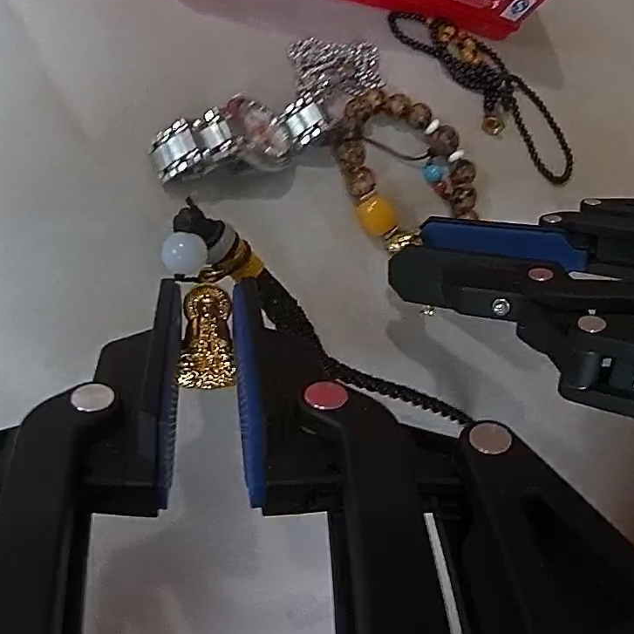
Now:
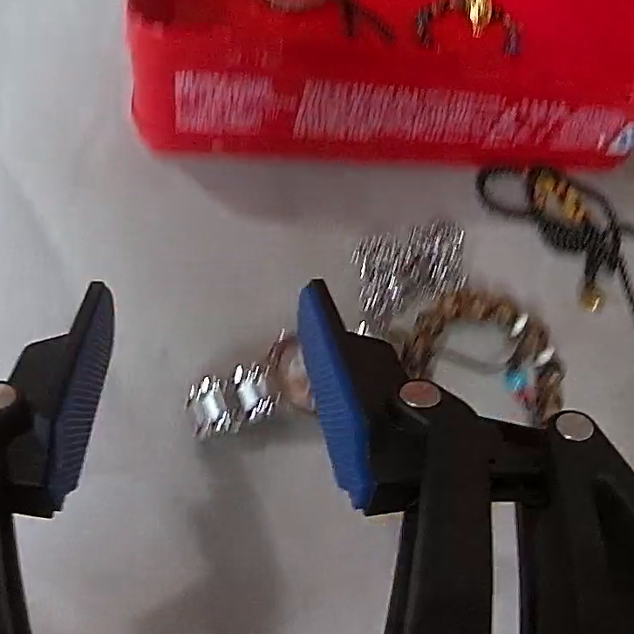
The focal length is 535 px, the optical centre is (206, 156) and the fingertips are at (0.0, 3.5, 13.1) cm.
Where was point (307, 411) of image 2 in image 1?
[266, 162]
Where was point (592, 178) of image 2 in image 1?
[485, 39]
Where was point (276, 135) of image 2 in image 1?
out of view
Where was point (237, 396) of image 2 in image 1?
[203, 136]
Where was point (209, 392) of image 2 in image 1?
[176, 133]
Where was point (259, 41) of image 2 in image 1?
out of view
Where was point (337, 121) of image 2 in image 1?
out of view
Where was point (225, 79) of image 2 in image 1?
out of view
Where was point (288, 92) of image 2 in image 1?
out of view
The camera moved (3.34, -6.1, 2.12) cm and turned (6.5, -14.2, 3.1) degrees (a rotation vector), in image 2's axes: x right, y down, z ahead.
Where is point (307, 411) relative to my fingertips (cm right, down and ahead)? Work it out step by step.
In image 1: (266, 162)
Lens distortion: too large to triangulate
Depth by eye ≈ 15.9 cm
Right of the camera ≈ 3.3 cm
Down from the camera ≈ 8.3 cm
Offset = (right, down, depth) − fingertips = (3.3, 8.3, 15.9) − (0.0, 3.5, 13.1) = (3.3, 4.8, 2.8) cm
Between the fingers? no
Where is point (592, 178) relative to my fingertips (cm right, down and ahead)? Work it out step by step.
In image 1: (485, 39)
Lens distortion: too large to triangulate
Depth by eye ≈ 21.7 cm
Right of the camera ≈ 19.3 cm
Down from the camera ≈ 1.1 cm
Offset = (right, down, depth) − fingertips = (19.3, 1.1, 21.7) − (0.0, 3.5, 13.1) = (19.3, -2.4, 8.6) cm
Between the fingers? no
